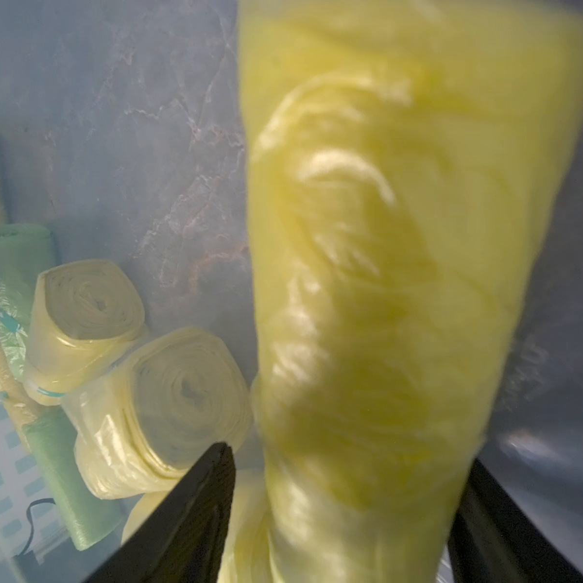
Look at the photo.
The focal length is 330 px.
- Which way and how far, horizontally and vertically, to line the fingers up with the green roll at column 93, row 517 (centimeters)?
- left by 26.9cm and down by 29.2cm
- What distance is the yellow roll at column 170, row 403 from the robot's fingertips (centimeters)?
- 7.6cm
- Teleop check — nudging the hand 6.9cm forward, would it still be short of the green roll at column 93, row 517?
- yes
